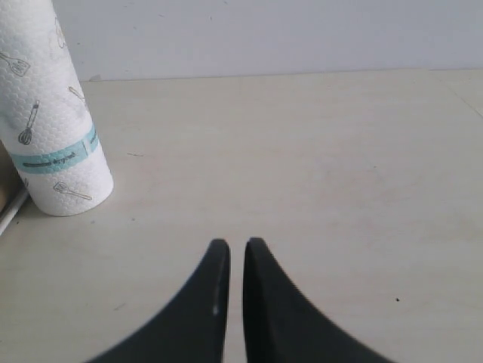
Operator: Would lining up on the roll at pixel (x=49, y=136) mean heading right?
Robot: No.
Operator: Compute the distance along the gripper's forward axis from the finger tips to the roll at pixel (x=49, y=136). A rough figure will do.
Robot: ~22 cm.
